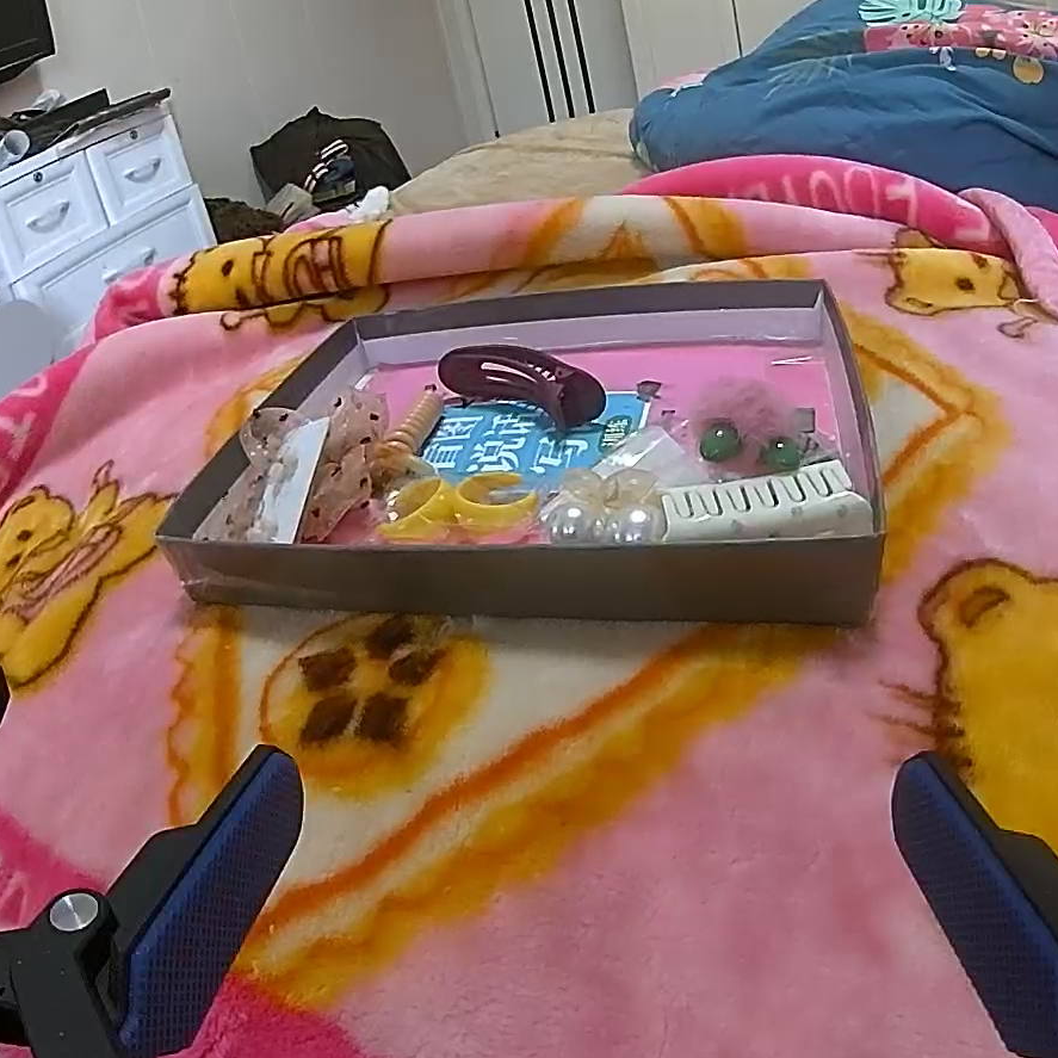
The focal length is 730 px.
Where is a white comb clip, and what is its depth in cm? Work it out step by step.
Position in the image: (812, 500)
Edges: (664, 510), (862, 496)
Size in pixels = sqrt((862 - 664)**2 + (510 - 496)**2) = 198 px
Physical size ~ 6.8 cm
Distance = focal length * physical size / size in pixels = 730 * 6.8 / 198 = 25.1 cm
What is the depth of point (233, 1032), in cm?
15.5
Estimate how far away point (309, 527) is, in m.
0.303
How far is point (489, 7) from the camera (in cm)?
262.7
